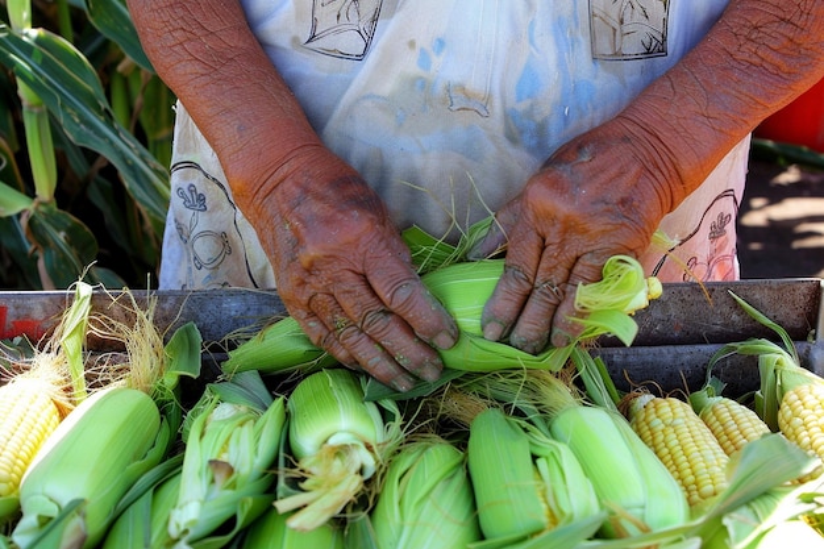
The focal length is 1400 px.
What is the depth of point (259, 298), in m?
0.996
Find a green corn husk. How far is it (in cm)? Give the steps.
Position in the image: (466, 311)
Endpoints: (221, 366), (660, 291)
Size in the image = √((660 - 221)² + (366 - 291)²) = 445 px
True size ≈ 28.0 cm
Depth = focal length · true size / size in the image = 1400 · 28.0 / 445 = 88.1 cm
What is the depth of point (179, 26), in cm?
96.3
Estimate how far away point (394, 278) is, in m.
0.871
